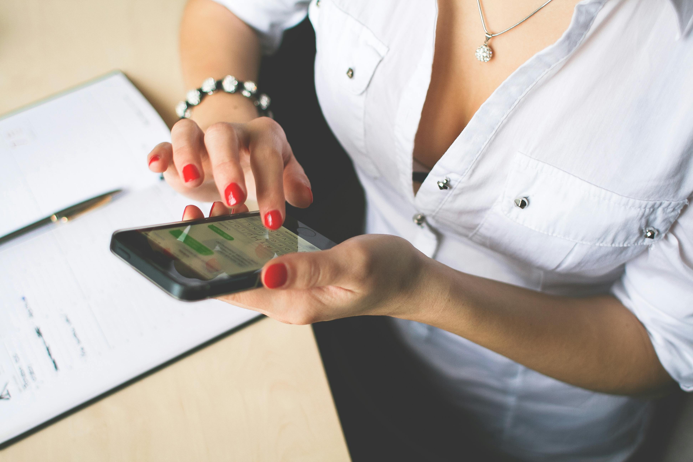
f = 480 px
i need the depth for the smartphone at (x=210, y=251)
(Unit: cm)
I'd estimate 24.0 cm.
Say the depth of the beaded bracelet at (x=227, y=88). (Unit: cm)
That's 38.6 cm.
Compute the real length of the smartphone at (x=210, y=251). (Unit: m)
0.104 m or so.
